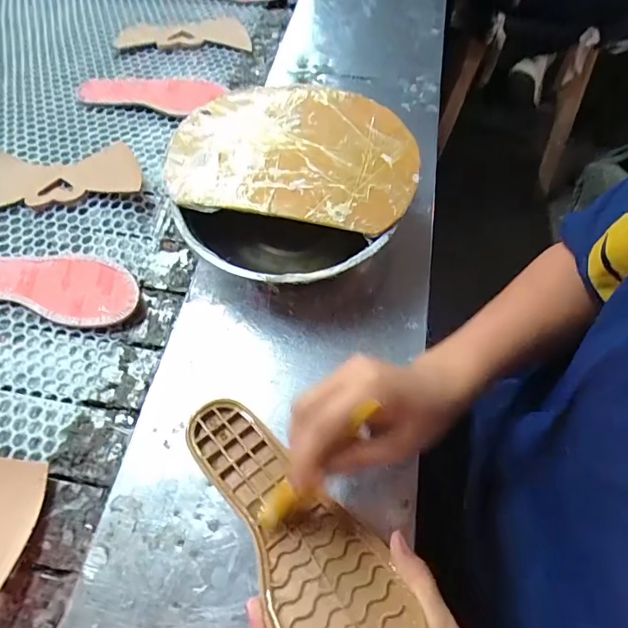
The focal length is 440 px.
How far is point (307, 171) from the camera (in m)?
0.413
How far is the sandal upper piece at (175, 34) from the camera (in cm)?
70.9
